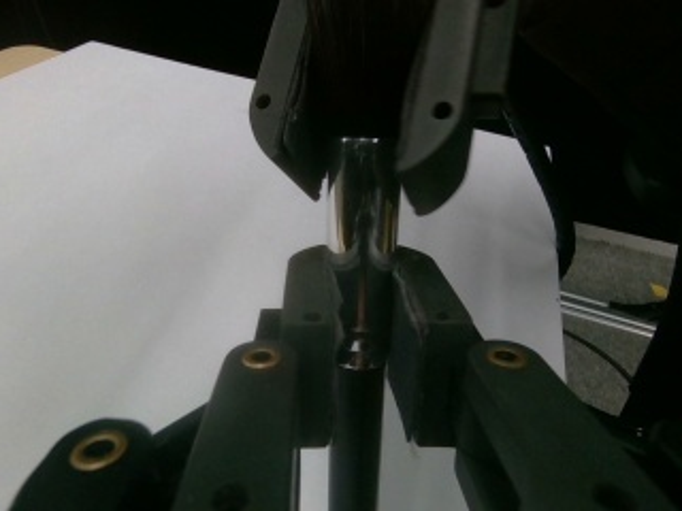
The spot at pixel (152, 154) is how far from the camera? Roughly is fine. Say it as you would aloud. Thirty-five centimetres.
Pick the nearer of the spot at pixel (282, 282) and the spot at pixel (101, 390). The spot at pixel (101, 390).
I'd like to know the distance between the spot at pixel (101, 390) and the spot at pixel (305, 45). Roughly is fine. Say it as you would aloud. Nineteen centimetres.
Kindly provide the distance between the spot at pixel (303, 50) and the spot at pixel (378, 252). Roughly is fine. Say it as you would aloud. Four centimetres.
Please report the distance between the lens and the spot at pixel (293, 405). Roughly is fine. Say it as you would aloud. Six centimetres.
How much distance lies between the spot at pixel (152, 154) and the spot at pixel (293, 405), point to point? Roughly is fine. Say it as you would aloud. Thirty-three centimetres.
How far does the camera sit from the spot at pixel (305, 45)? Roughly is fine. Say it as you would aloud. Seven centimetres.
